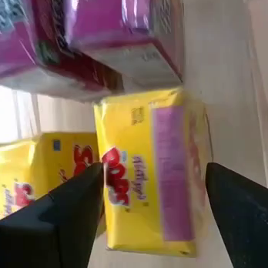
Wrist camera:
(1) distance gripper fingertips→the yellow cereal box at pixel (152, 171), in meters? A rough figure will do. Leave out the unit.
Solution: 0.01
